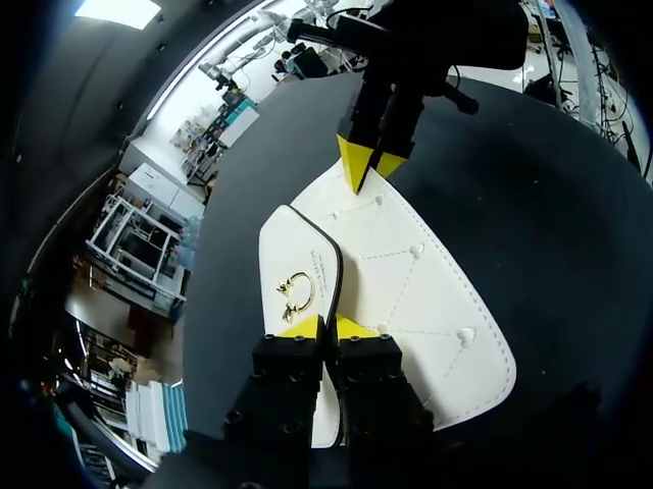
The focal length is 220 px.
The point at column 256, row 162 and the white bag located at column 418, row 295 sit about 585 millimetres from each other.
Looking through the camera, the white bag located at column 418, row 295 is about 94 millimetres away.
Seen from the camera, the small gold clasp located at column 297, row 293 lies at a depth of 135 millimetres.
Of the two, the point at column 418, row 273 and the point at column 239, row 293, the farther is the point at column 239, row 293.
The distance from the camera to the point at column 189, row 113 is 3785 millimetres.
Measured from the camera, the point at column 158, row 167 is 3704 millimetres away.
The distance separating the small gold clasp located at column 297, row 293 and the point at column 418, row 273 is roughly 76 millimetres.
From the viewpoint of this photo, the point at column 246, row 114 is 1224 millimetres away.
